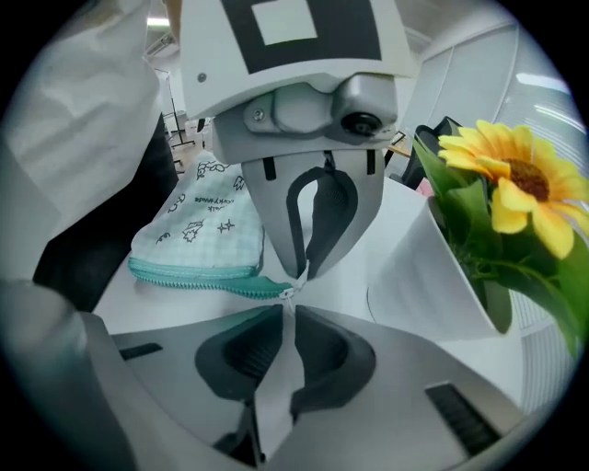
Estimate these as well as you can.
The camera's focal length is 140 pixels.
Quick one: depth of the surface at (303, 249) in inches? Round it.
5 in.
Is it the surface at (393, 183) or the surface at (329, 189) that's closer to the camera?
The surface at (329, 189).
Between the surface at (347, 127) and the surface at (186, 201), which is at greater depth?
The surface at (186, 201).
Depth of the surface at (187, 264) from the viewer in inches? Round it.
4 in.
